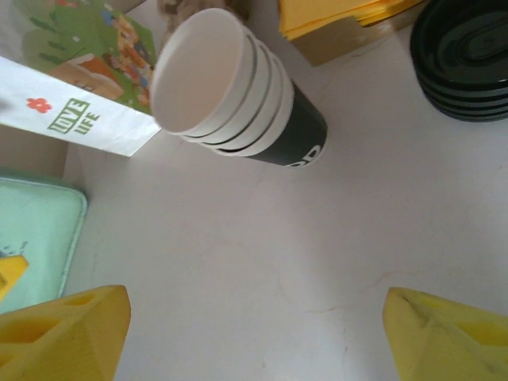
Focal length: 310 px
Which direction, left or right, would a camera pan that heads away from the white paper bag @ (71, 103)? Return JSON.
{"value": "right"}
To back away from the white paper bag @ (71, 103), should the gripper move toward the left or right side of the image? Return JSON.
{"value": "right"}
